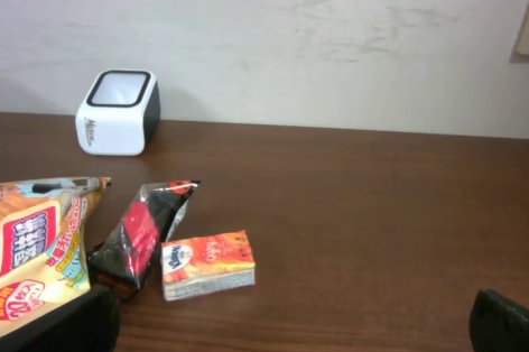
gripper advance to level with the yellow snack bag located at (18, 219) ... 7.5 inches
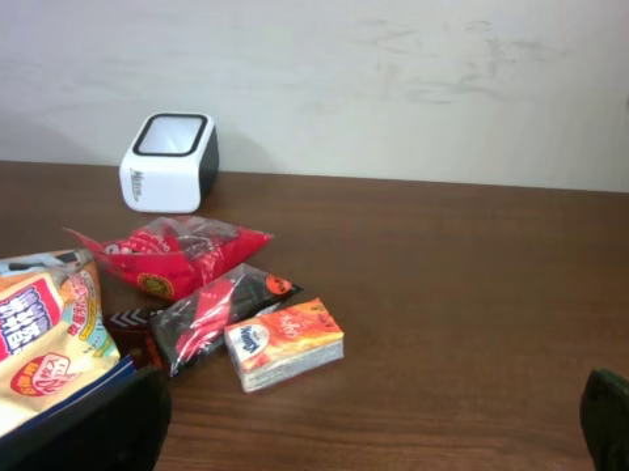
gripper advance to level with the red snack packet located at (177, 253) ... 9.8 inches
